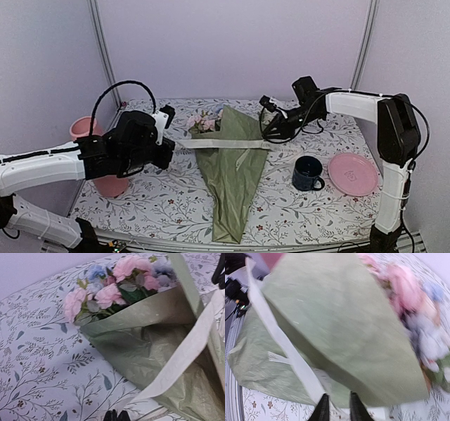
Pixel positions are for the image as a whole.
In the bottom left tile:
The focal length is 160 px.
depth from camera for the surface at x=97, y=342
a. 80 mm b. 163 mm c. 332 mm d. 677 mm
c
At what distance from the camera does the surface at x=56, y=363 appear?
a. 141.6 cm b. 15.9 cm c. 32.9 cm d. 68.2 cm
c
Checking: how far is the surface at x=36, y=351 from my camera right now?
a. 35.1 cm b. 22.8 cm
a
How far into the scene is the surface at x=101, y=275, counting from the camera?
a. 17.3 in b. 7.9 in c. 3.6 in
a
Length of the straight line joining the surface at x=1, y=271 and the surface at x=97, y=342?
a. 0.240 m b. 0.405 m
b
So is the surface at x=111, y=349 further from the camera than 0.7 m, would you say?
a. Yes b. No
b
